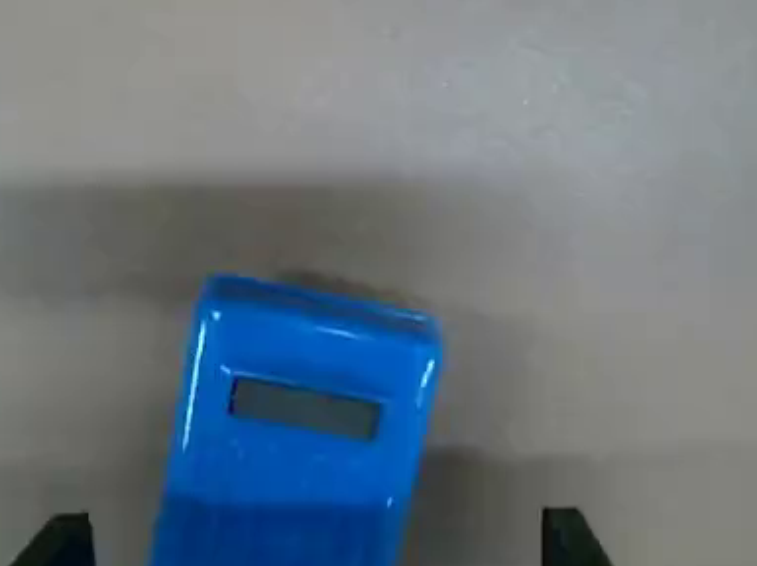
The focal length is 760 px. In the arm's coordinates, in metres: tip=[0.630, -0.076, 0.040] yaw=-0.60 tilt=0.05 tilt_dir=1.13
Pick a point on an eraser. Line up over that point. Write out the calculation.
Eraser: at (290, 492)
Spot straight below the gripper: (324, 515)
Gap right in the picture ≈ -0.007 m
Gap up in the picture ≈ 0.005 m
Picture right, in the arm's axes = (cos(yaw), sin(yaw)) = (cos(-0.60), sin(-0.60)) = (0.825, -0.565)
Picture up, in the arm's axes = (-sin(yaw), cos(yaw)) = (0.565, 0.825)
Move = gap right × picture right + gap up × picture up = -0.007 × (0.825, -0.565) + 0.005 × (0.565, 0.825) = (-0.003, 0.008) m
Goal = tip + move = (0.630, -0.076) + (-0.003, 0.008) = (0.627, -0.068) m
Length of the move = √((-0.003)² + 0.008²) = 0.009 m
Lined up before the move (within 0.02 m)? 0.009 < 0.02, so yes
